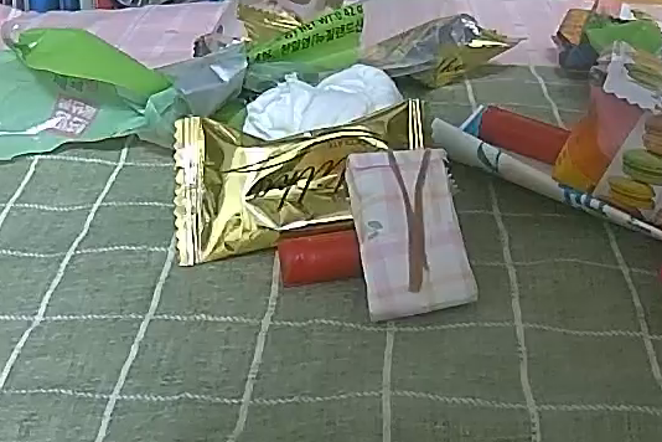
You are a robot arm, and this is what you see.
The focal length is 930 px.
Question: Looking at the flat pink plaid packet, how wide is it? If something is missing from the image, reply can't see it.
Answer: ~2.5 cm

Question: Where in the image do you see a soft green bag, and how far from the camera (in cm)? If something is missing from the image, reply can't see it.
Answer: (x=55, y=102), 27.9 cm

Question: How far does the camera sit from the long white stick wrapper at (x=538, y=170)? If something is missing from the image, reply can't see it.
Answer: ~26.2 cm

